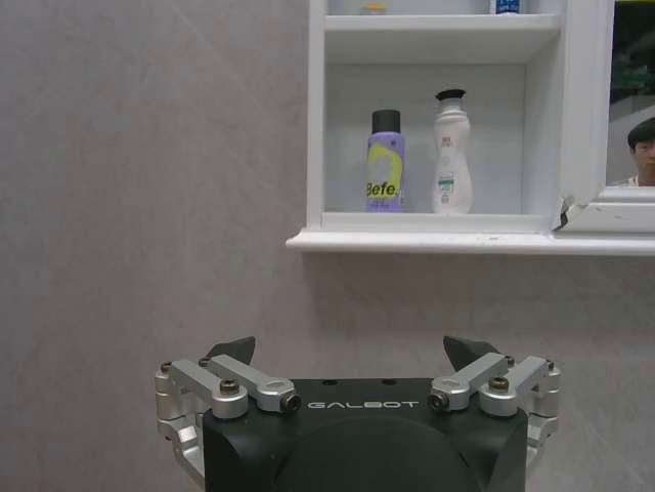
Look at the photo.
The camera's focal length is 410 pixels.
**How far off is point (624, 450) from point (154, 42)? I need it in meters. Answer in JSON.**
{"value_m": 0.877}

**What's the camera's distance to point (15, 80)? I need it in meters. Answer in JSON.**
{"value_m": 0.582}

**How far are point (3, 436) and point (436, 354) from each other? I need it in meters. Answer in JSON.**
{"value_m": 0.666}

